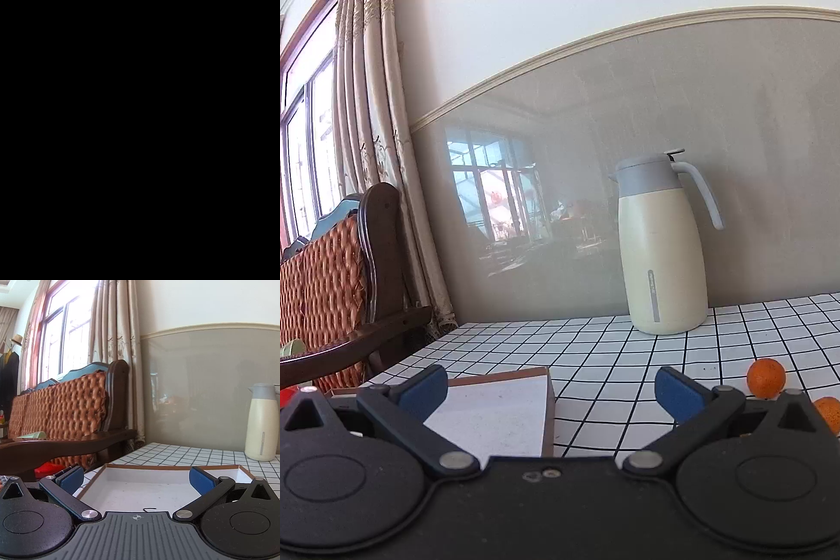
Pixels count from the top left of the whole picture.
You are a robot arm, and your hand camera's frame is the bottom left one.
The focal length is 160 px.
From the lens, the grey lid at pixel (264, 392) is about 0.425m away.
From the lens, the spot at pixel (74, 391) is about 0.813m away.
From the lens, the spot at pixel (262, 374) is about 0.513m away.
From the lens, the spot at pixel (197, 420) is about 0.686m away.
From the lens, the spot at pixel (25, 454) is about 0.304m away.
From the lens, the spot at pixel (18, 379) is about 1.574m away.
